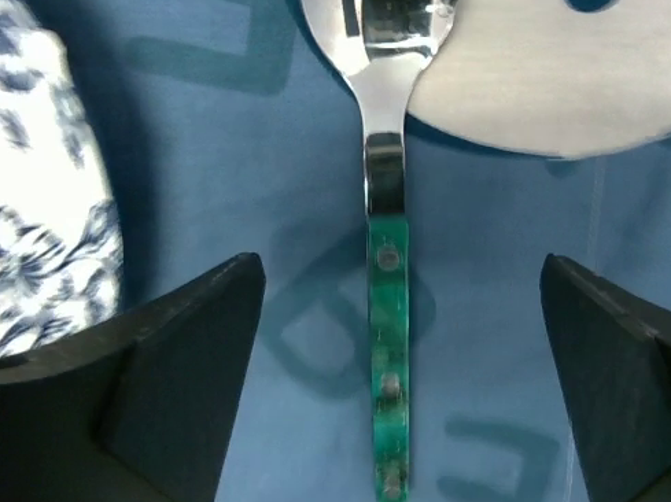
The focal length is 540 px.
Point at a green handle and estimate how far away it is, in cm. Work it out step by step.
Position in the image: (390, 335)
Edges: (371, 362), (408, 361)
Size in the image = sqrt((408 - 371)^2 + (362 - 361)^2) = 37 px
Physical size ≈ 1.2 cm
Distance = focal length * physical size / size in the image = 540 * 1.2 / 37 = 17.5 cm
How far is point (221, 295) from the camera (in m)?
0.119
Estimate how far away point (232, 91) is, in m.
0.147
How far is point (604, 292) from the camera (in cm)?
10.8
